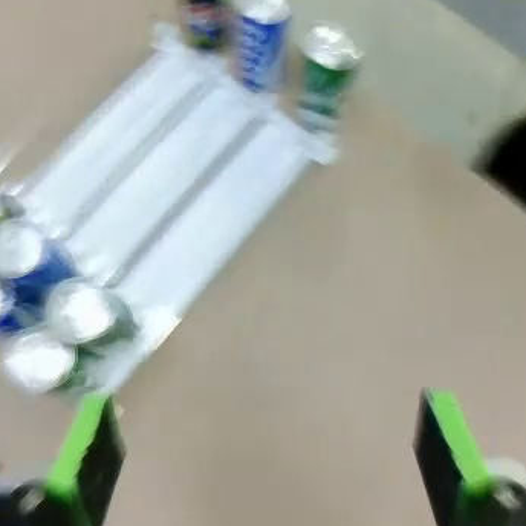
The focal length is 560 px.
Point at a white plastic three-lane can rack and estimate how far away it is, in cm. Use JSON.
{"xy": [152, 193], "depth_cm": 57.7}
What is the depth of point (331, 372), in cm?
53.6
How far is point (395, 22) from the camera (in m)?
1.768
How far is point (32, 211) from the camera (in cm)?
56.3
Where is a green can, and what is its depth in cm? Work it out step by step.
Location: (332, 55)
Opposite edges: (303, 71), (348, 87)
Span in the image = √((348 - 303)² + (87 - 71)²) = 48 px
True span ≈ 4.6 cm
Depth = focal length · true span / span in the image = 560 · 4.6 / 48 = 53.7 cm
